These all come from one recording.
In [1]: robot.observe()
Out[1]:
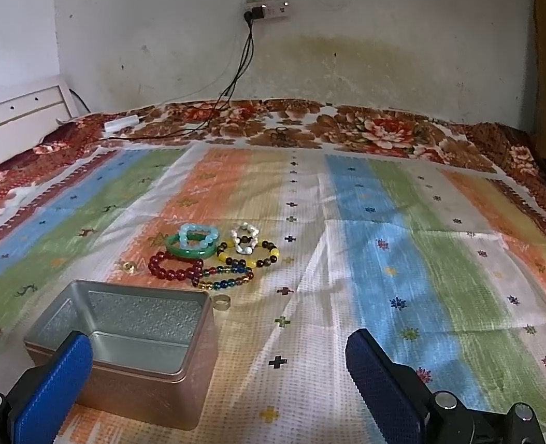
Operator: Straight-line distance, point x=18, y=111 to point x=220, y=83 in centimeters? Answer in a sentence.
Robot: The distance separating point x=18, y=111 and point x=220, y=83 is roughly 83.1 centimeters.
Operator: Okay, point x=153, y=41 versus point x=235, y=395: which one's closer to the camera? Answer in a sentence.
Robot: Of the two, point x=153, y=41 and point x=235, y=395, the one nearest the camera is point x=235, y=395.
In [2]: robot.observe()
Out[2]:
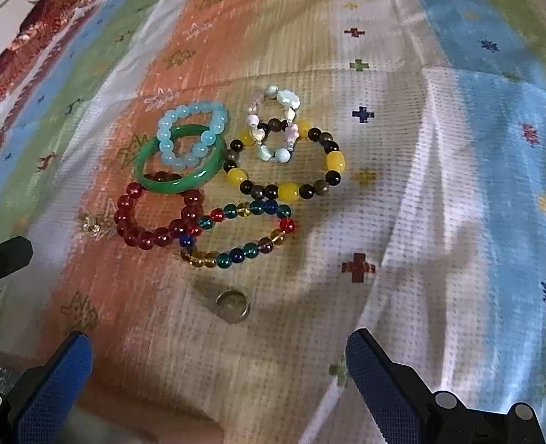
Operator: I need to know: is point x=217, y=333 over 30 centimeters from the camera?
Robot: no
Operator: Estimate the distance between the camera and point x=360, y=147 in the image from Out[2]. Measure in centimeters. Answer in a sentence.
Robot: The z-distance from the camera to point x=360, y=147 in the image from Out[2] is 20.8 centimeters.
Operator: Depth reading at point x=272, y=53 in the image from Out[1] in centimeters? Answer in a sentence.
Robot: Relative to the camera, point x=272, y=53 in the image from Out[1] sits at a depth of 107.8 centimeters.
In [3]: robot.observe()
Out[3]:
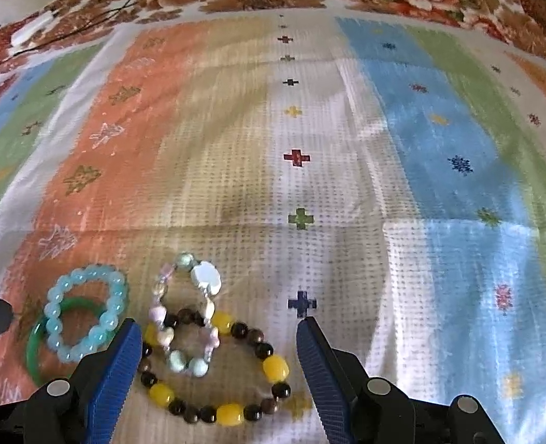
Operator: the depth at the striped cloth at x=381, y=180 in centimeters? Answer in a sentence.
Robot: The striped cloth at x=381, y=180 is at a depth of 22.5 centimeters.
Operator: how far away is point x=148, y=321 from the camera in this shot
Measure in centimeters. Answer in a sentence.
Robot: The range from the camera to point x=148, y=321 is 17.3 centimeters.
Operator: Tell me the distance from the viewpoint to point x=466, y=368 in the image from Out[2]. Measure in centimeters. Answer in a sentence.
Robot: The distance between the camera and point x=466, y=368 in the image from Out[2] comes out to 13.4 centimeters.
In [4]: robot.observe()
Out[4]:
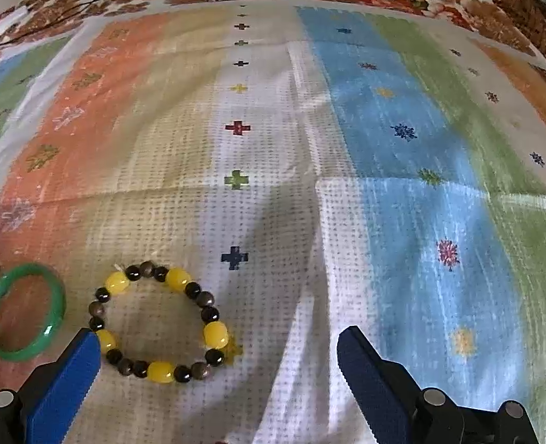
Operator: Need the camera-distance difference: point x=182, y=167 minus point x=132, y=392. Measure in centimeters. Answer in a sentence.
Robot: The difference in camera distance, point x=182, y=167 minus point x=132, y=392, is 8.7 centimeters.
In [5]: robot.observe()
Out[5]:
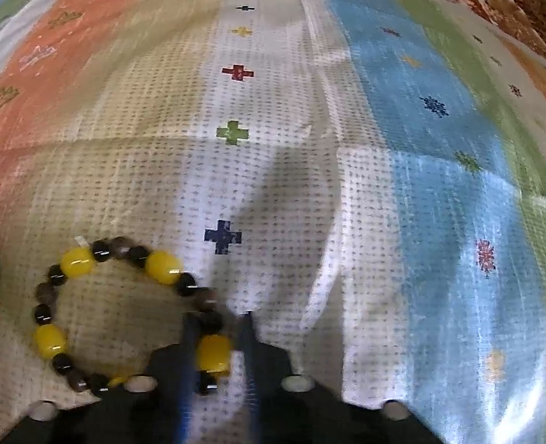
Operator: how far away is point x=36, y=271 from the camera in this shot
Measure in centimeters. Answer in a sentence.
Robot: Point x=36, y=271 has a depth from the camera of 11.4 centimeters.
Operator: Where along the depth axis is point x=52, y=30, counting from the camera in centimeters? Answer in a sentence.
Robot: Point x=52, y=30 is at a depth of 22.0 centimeters.
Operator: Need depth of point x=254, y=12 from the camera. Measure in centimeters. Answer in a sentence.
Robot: The estimated depth of point x=254, y=12 from the camera is 24.1 centimeters.
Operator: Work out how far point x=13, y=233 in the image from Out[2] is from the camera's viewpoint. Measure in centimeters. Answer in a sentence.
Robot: Point x=13, y=233 in the image from Out[2] sits 25.9 centimeters from the camera.
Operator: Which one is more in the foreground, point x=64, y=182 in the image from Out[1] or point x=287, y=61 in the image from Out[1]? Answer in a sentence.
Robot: Between point x=64, y=182 in the image from Out[1] and point x=287, y=61 in the image from Out[1], the lens is nearest to point x=64, y=182 in the image from Out[1].
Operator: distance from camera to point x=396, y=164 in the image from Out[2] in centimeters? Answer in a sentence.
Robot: The scene depth at point x=396, y=164 in the image from Out[2] is 19.5 centimeters.
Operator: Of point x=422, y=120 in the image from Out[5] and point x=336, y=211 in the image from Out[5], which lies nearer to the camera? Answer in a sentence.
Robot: Of point x=422, y=120 in the image from Out[5] and point x=336, y=211 in the image from Out[5], the lower depth value goes to point x=336, y=211 in the image from Out[5].
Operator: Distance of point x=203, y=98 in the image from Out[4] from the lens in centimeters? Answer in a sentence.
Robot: The depth of point x=203, y=98 in the image from Out[4] is 27.5 centimeters.
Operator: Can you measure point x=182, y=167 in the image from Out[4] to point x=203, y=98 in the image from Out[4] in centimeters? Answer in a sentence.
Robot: As the crow flies, point x=182, y=167 in the image from Out[4] to point x=203, y=98 in the image from Out[4] is 8.9 centimeters.
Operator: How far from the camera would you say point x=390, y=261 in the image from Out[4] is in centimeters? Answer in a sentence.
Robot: Measured from the camera, point x=390, y=261 in the image from Out[4] is 18.4 centimeters away.
